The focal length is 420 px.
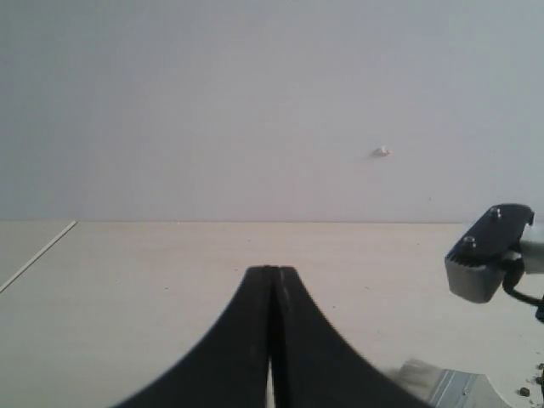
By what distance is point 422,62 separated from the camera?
596mm

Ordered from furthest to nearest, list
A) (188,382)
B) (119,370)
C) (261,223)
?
1. (261,223)
2. (119,370)
3. (188,382)

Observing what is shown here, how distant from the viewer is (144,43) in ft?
1.943

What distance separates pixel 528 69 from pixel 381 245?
322mm

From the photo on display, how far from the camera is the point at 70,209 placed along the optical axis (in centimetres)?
71.1

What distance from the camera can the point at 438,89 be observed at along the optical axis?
2.005 feet

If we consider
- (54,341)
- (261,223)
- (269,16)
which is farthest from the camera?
(261,223)

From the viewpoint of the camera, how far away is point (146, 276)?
556 mm

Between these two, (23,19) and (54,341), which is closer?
(54,341)

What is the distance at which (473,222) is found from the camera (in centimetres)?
69.3

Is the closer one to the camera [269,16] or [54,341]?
[54,341]

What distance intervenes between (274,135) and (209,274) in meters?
0.231

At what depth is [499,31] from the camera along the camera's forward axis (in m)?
0.575

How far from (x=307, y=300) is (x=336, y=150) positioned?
572 millimetres

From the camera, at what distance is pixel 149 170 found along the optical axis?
0.675 m

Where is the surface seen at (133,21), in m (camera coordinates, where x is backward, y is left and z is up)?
(-0.580, 0.188, 0.224)

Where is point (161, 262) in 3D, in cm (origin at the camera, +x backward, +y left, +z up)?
(-58.9, 15.3, -10.9)

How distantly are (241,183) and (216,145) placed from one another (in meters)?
0.074

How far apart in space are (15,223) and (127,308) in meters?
0.357

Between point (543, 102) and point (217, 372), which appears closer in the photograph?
point (217, 372)

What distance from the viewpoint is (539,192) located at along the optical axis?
0.671 metres

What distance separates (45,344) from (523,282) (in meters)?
0.560

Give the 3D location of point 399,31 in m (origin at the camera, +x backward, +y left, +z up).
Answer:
(-0.579, -0.177, 0.211)
